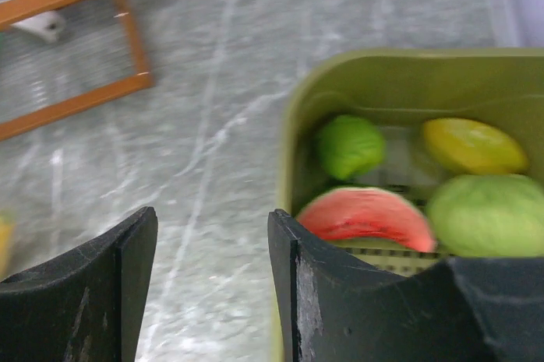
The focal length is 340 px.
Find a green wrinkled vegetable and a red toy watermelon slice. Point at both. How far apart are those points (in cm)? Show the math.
Green wrinkled vegetable: pixel (350, 138), depth: about 34.2 cm
Red toy watermelon slice: pixel (352, 212), depth: about 36.0 cm
Offset in the image plane: about 7.8 cm
Depth offset = 36.0 - 34.2 = 1.8 cm
Distance = sqrt(offset in the image plane^2 + depth offset^2) = sqrt(7.8^2 + 1.8^2) = 8.0 cm
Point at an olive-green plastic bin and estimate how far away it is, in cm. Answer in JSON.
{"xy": [400, 87], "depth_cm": 31.9}
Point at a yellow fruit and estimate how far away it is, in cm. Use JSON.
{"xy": [474, 149], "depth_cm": 34.3}
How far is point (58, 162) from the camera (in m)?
0.469
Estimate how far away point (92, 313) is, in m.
0.077
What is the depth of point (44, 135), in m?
0.479
